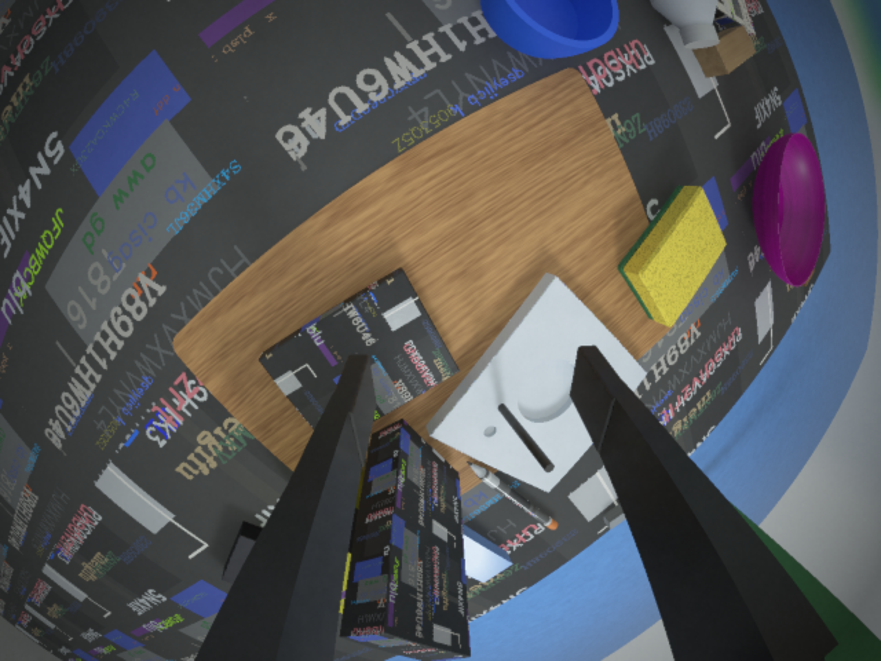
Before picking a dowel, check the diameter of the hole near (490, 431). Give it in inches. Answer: 0.4
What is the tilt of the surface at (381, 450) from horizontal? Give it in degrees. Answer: 90
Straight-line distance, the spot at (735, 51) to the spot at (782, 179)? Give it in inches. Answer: 6.2
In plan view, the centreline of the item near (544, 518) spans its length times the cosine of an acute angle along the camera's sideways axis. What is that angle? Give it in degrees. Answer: 49
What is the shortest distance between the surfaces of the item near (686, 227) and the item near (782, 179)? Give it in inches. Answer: 2.2
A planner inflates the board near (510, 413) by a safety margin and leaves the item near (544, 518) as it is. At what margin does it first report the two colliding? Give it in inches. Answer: 0.3
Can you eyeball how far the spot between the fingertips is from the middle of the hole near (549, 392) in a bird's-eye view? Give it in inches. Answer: 4.3
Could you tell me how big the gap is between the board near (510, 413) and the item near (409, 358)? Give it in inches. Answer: 0.5
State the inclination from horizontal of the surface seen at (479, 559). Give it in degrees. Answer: 0
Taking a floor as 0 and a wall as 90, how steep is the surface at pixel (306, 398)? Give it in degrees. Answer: 0
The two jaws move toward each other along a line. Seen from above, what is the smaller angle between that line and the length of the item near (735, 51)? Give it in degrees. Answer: 36
